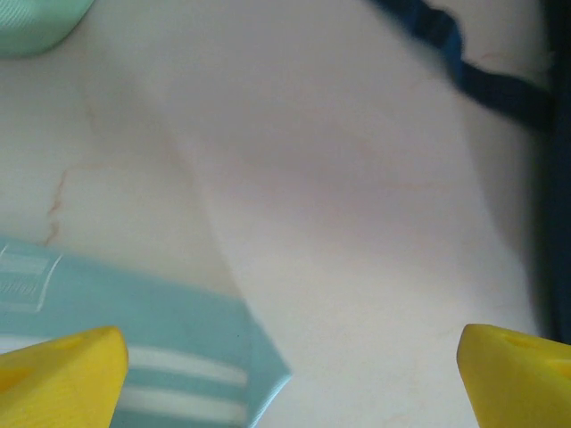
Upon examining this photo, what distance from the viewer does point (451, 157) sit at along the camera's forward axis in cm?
22.3

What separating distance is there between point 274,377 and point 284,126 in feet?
0.441

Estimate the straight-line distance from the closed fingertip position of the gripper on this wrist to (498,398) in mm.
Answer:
49

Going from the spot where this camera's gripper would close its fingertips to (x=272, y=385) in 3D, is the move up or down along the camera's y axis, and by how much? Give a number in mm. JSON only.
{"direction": "down", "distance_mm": 44}

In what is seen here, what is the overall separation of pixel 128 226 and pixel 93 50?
0.100 meters

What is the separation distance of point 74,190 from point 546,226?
0.929 feet

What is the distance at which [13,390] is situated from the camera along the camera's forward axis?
0.063 metres

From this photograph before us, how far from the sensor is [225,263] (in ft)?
0.627

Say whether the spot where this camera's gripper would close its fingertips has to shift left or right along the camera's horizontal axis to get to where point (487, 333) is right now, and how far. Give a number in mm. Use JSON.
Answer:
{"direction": "right", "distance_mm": 46}

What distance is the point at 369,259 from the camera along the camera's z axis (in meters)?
0.206

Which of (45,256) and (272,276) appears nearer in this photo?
(45,256)

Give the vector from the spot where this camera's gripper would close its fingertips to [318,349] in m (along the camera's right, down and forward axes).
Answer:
(0.017, 0.041, 0.102)

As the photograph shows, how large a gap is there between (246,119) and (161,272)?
9.7cm

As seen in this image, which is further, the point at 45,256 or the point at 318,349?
the point at 318,349

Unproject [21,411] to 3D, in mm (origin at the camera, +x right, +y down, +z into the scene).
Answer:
(-46, 34, 60)

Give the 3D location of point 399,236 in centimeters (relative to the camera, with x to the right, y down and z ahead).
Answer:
(6.8, 1.4, 21.1)

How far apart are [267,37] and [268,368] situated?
18.5cm

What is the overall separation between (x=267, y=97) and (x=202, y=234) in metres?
0.088

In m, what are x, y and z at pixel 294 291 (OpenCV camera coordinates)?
(0.005, 0.043, 0.196)

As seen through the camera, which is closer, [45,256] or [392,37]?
[45,256]

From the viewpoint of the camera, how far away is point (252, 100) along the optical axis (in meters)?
0.204

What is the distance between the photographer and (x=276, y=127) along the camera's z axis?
8.04 inches

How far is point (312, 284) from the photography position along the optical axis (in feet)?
0.651

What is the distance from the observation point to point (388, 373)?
20.1 centimetres

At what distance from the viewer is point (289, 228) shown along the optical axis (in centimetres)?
19.9
